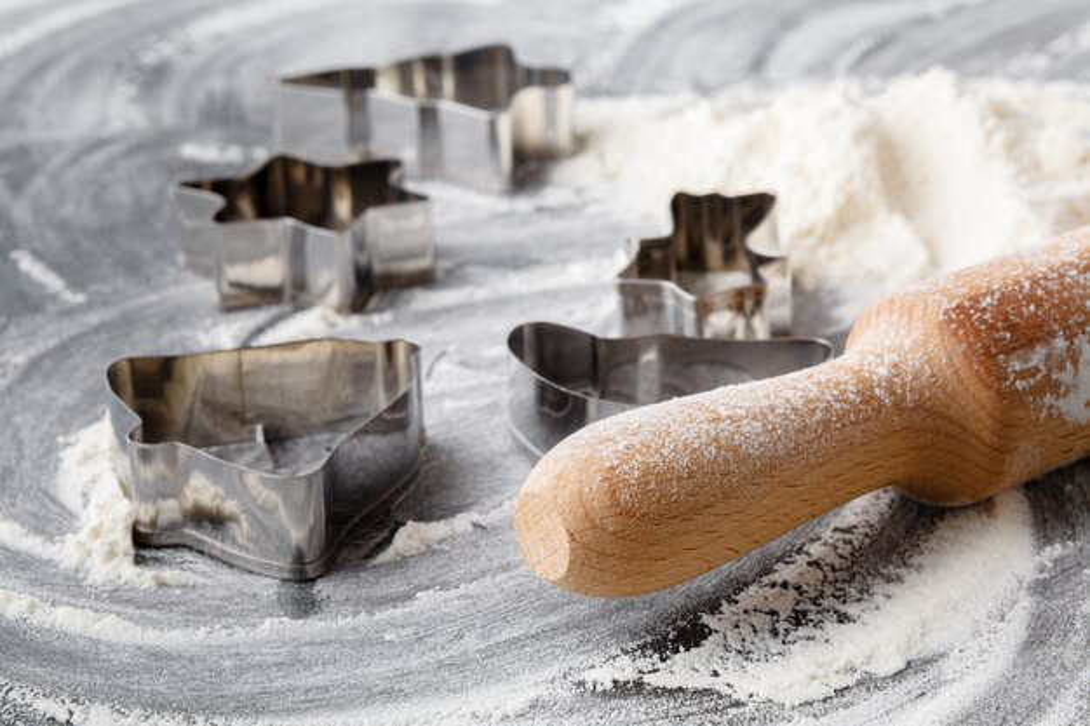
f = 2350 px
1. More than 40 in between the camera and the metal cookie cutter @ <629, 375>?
Nope
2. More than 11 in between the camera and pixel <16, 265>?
Yep
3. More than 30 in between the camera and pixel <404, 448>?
Nope
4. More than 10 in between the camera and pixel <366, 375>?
Yep
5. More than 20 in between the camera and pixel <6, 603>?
Nope
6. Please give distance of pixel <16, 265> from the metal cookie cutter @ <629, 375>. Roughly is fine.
Approx. 16 cm
